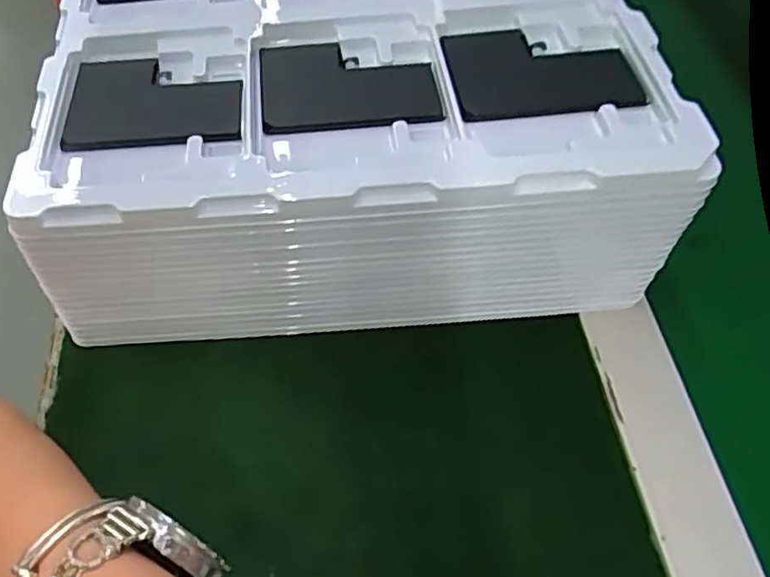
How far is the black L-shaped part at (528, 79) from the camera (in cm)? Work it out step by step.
Opposite edges: (451, 81), (631, 66)
Physical size ~ 9.3 cm
Apparent size = sqrt((631 - 451)**2 + (81 - 66)**2) = 181 px
Focal length ~ 660 px
Depth = focal length * physical size / apparent size = 660 * 9.3 / 181 = 33.9 cm
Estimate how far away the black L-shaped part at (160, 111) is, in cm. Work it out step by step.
Opposite edges: (67, 110), (241, 98)
Physical size ~ 9.1 cm
Apparent size = sqrt((241 - 67)**2 + (110 - 98)**2) = 174 px
Depth = focal length * physical size / apparent size = 660 * 9.1 / 174 = 34.5 cm
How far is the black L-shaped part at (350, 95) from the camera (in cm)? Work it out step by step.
Opposite edges: (260, 92), (434, 79)
Physical size ~ 9.1 cm
Apparent size = sqrt((434 - 260)**2 + (92 - 79)**2) = 174 px
Depth = focal length * physical size / apparent size = 660 * 9.1 / 174 = 34.5 cm
